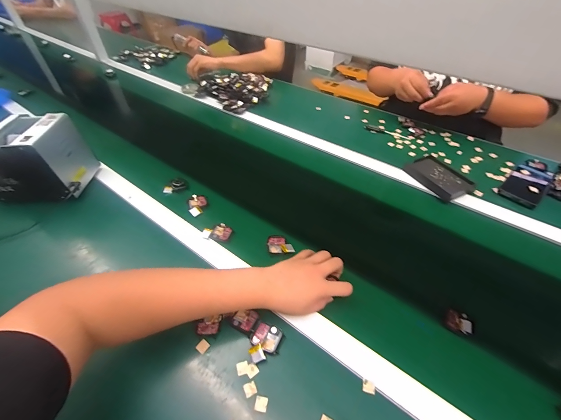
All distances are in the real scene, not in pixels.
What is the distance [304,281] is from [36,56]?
216.2 centimetres

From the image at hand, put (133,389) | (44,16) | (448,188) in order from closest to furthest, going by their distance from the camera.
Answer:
(133,389)
(448,188)
(44,16)

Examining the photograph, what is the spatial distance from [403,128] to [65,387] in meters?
0.92

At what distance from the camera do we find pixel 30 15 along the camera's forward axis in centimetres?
175.5

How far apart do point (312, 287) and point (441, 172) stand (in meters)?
0.48

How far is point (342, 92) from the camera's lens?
2473mm

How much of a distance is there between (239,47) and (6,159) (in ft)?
3.84

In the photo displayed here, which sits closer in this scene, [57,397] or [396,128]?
[57,397]

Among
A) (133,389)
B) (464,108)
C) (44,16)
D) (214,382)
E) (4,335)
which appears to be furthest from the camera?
(44,16)

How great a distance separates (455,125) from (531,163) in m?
0.31

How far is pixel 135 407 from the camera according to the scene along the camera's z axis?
1.370ft

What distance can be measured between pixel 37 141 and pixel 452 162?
94.2 centimetres

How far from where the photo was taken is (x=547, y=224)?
57.4 centimetres

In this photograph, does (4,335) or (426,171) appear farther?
(426,171)

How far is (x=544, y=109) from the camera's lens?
2.426 ft

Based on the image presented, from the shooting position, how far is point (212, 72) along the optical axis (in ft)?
3.59

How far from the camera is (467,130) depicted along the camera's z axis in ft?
3.06

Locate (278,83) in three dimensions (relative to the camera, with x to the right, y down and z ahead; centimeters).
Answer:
(-0.9, -48.7, 102.2)

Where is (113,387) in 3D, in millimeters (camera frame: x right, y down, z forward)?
(-268, 285, 427)

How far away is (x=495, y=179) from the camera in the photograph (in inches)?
25.99

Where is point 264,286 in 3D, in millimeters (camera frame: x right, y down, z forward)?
(-22, 110, 382)

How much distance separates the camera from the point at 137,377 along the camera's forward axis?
44.7 centimetres

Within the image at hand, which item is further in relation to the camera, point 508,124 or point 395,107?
point 395,107
